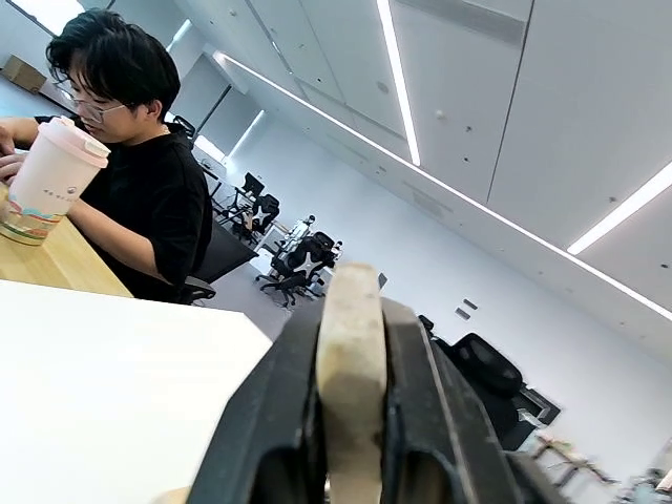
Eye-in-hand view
Could you estimate how much farther the spot at x=39, y=278 is from the camera than the spot at x=328, y=322 (inches)? Answer in JSON. -> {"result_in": 14.9}
Can you tell how far the spot at x=45, y=144 is from the camera (inches)? Answer in JSON. -> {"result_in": 17.3}
Checking: how far is the spot at x=403, y=326 from my camera right now (inches)? Answer in JSON. -> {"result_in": 2.8}
i need the depth for the spot at x=63, y=74
Measure in inches. Answer in JSON. -> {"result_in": 28.3}
Which is more close to camera, the spot at x=205, y=202 or the spot at x=26, y=188? Answer in JSON. -> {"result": "spot at x=26, y=188"}
